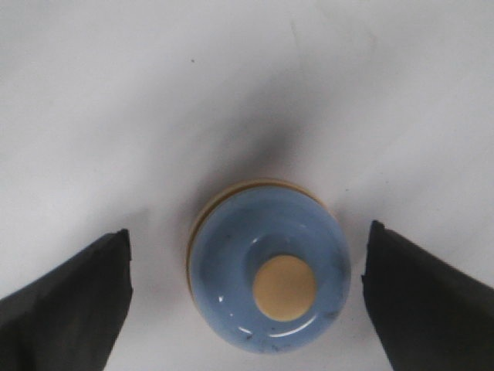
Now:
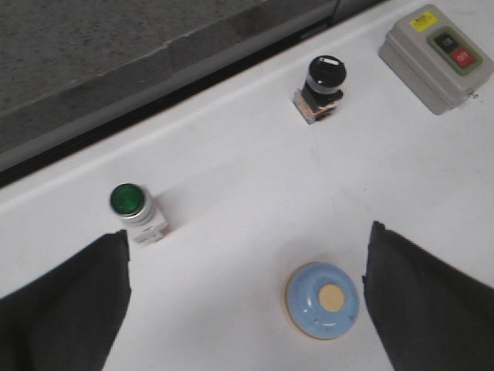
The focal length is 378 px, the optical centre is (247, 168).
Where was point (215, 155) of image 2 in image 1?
out of view
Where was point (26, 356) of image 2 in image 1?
on the gripper
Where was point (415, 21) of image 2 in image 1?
out of view
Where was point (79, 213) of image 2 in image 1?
out of view
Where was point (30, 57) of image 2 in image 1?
out of view
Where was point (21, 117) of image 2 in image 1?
out of view
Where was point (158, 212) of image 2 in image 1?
out of view
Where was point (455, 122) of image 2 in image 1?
out of view
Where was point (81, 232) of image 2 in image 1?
out of view
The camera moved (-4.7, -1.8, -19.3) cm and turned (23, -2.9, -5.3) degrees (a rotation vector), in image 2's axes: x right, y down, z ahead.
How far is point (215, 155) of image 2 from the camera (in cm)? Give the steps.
Match in image 1: out of view, so can't triangulate
Depth ≈ 37.0 cm
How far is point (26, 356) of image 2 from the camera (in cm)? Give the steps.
Match in image 1: it moves with the camera, so can't triangulate
Depth ≈ 6.2 cm
